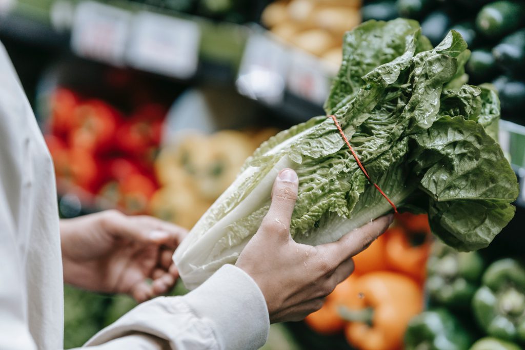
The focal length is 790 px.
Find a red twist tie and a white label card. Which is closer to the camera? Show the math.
Red twist tie: at (360, 163), depth ≈ 59.1 cm
White label card: at (164, 45), depth ≈ 108.8 cm
Depths: 59.1 < 108.8
Closer: red twist tie
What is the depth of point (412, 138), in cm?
59.4
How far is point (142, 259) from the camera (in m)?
0.766
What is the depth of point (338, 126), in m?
0.600
